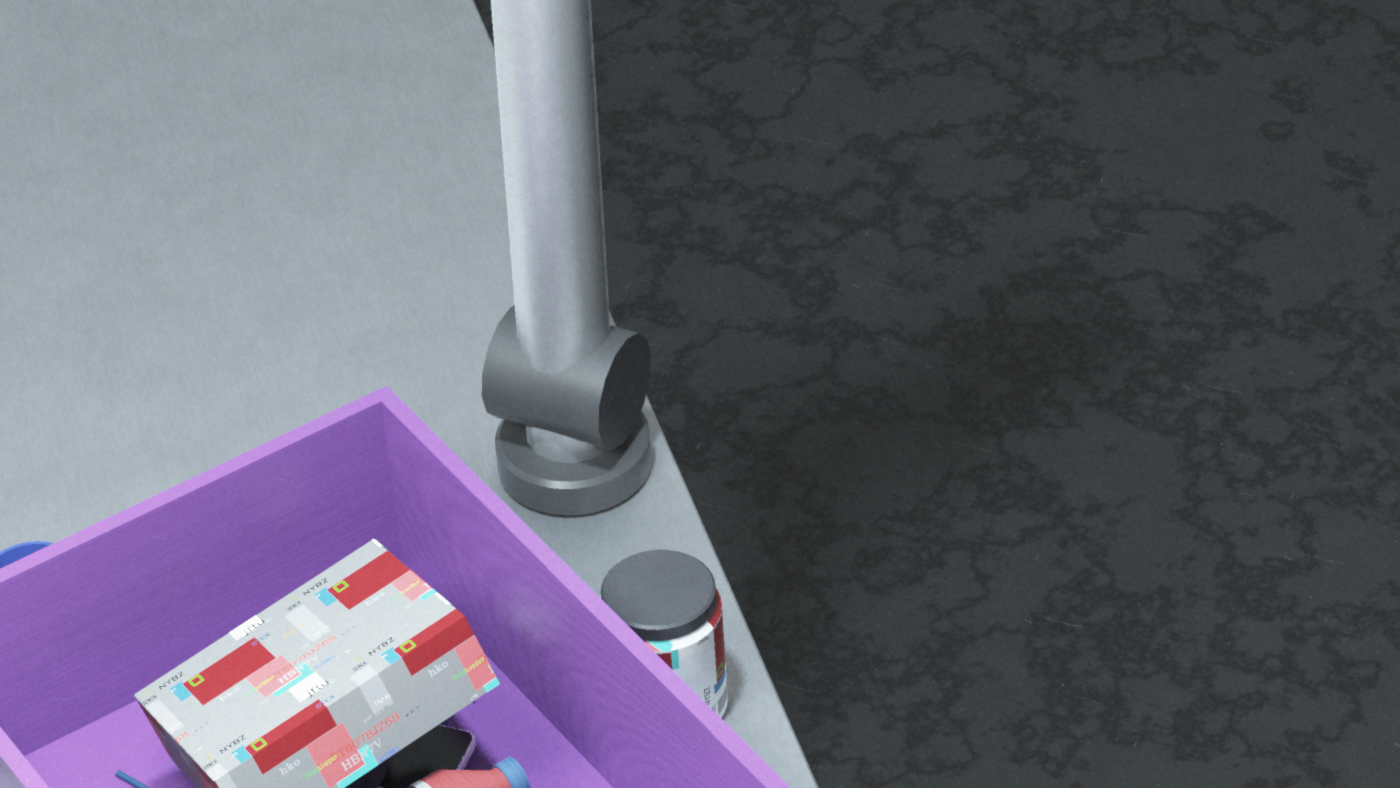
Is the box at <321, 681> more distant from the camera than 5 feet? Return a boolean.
True
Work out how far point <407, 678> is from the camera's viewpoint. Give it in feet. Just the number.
9.2
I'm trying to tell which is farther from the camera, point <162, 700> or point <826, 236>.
point <826, 236>
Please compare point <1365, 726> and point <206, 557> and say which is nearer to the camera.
point <206, 557>
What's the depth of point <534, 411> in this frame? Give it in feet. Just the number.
10.2
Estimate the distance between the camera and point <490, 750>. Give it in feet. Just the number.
9.8
